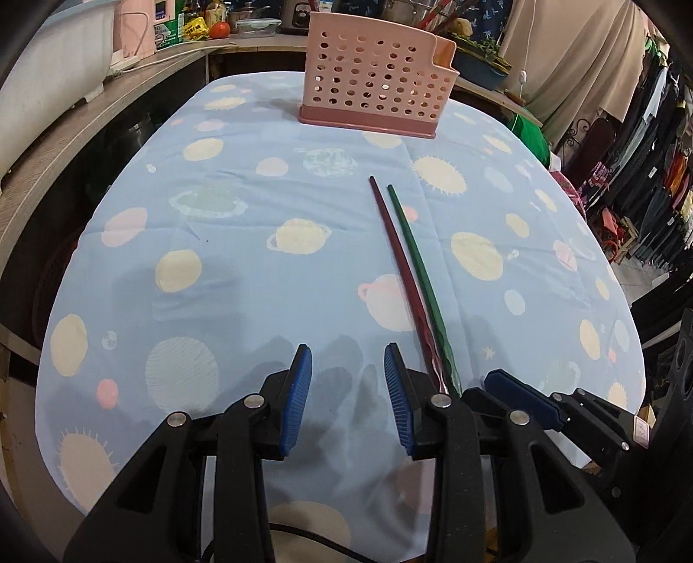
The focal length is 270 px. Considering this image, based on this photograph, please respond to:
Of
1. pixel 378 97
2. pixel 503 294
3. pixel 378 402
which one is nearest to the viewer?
pixel 378 402

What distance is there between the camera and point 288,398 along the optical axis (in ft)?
0.27

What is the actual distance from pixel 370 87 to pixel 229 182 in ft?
0.63

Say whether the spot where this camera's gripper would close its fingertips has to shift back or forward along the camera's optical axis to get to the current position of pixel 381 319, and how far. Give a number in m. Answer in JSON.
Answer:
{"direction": "forward", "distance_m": 0.031}

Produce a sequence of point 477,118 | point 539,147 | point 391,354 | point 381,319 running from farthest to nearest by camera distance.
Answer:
point 539,147, point 477,118, point 381,319, point 391,354

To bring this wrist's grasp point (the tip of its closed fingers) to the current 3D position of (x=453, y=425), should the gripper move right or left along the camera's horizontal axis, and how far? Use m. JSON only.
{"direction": "right", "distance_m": 0.031}

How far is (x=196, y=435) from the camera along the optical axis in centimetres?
6.4

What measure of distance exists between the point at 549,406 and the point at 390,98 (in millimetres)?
330

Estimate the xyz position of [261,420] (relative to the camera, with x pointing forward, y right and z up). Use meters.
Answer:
(0.073, -0.027, -0.044)

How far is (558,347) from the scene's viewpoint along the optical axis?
0.566 feet

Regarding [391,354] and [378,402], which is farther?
[378,402]

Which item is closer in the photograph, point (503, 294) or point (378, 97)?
point (503, 294)

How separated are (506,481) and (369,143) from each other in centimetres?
31.0

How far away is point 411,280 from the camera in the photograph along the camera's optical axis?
179 millimetres

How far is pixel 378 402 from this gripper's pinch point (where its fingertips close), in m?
0.04

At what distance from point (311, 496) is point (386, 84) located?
14.51 inches

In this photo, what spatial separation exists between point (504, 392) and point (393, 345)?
8.3 centimetres

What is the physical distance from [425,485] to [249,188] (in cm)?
24.6

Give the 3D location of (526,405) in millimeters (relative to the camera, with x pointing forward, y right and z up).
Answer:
(115, 103, -71)

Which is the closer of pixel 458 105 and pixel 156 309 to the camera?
pixel 156 309

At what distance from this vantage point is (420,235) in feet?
0.68

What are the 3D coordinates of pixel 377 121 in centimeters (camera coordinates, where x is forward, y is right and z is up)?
(28.7, 3.7, 19.7)

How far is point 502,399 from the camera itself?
0.13 metres

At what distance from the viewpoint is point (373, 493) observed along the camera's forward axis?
10.6cm

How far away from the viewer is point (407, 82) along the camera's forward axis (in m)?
0.24

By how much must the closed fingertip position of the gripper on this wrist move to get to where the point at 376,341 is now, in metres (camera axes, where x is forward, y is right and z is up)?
(0.023, 0.017, -0.001)

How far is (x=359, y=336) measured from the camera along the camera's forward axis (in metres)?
0.15
